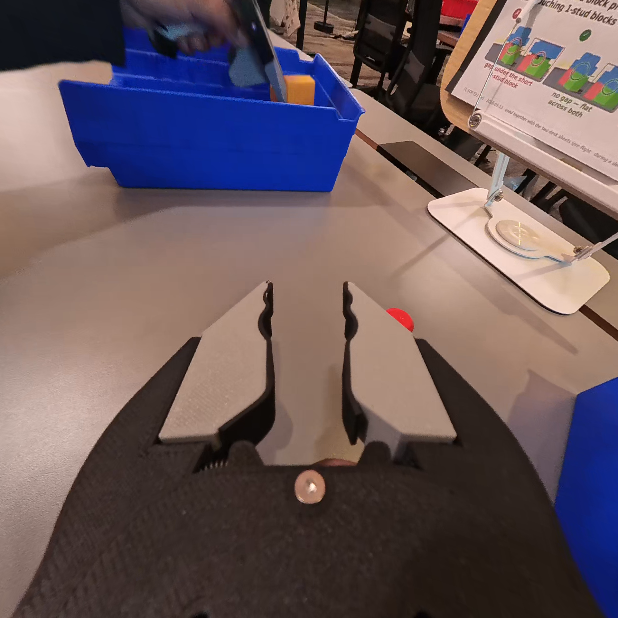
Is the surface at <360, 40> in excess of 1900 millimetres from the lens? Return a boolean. true
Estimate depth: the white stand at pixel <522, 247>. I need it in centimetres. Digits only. 34.7
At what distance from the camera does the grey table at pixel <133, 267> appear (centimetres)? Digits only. 24.4
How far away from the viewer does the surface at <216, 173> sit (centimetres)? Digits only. 31.1
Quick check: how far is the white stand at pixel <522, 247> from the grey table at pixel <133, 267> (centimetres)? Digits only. 46.6
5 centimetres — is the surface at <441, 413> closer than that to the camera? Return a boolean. false
